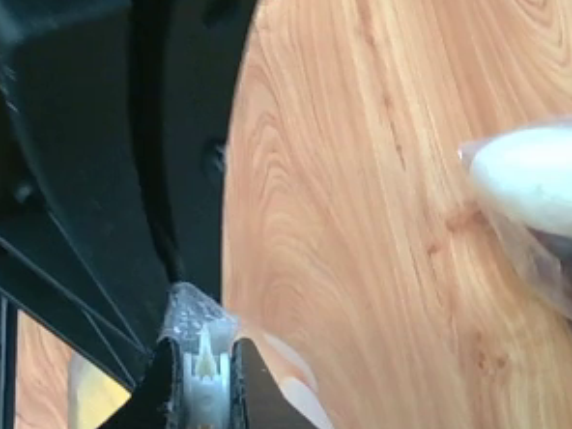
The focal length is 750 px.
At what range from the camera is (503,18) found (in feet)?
1.81

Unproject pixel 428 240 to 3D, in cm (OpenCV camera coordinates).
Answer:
(8.5, 1.6, 46.5)

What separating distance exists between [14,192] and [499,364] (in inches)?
13.06

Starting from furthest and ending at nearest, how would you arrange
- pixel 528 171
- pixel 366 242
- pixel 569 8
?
pixel 569 8
pixel 366 242
pixel 528 171

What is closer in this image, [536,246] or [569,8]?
[536,246]

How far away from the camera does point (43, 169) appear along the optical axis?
0.409 ft

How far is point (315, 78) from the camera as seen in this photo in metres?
0.53

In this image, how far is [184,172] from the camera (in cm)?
14.8

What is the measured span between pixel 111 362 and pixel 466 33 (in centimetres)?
43.5

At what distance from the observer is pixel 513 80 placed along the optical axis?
20.69 inches

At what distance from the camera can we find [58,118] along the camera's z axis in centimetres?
11.9

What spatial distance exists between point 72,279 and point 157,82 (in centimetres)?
6.0

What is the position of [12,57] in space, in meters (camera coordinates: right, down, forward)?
(-0.039, -0.022, 0.105)

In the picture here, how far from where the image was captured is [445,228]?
1.537 feet

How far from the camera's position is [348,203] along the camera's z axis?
47.9 cm

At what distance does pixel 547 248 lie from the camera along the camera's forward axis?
0.40 metres

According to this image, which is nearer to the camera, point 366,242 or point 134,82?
point 134,82

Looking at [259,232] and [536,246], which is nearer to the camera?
[536,246]

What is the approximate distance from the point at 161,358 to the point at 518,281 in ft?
1.16

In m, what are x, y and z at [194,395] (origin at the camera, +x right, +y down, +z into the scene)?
(-0.016, 0.032, 0.131)

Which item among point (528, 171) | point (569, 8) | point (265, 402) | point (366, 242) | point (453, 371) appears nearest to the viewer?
point (265, 402)

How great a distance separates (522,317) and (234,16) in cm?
35.2

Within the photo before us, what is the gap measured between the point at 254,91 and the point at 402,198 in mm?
130
